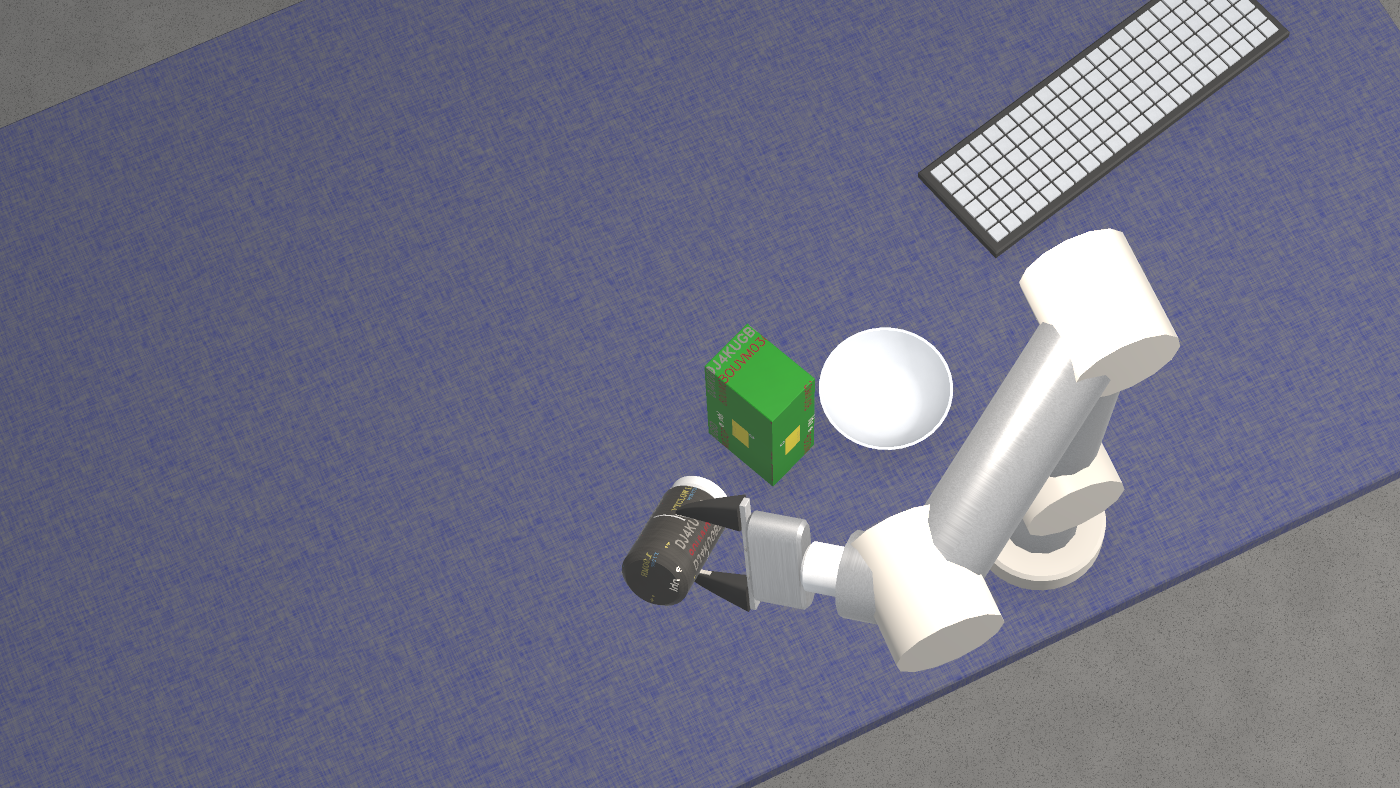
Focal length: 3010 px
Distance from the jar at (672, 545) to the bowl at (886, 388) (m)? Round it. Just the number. 0.6
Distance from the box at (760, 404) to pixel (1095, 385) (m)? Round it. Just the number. 0.5
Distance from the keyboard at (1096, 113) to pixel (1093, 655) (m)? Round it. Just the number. 0.8
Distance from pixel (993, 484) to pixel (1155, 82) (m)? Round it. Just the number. 0.9
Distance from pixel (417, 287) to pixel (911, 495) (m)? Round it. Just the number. 0.6
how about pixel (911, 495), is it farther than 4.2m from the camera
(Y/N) N.
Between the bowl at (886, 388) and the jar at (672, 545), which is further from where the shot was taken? bowl
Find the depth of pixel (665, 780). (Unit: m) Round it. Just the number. 3.0
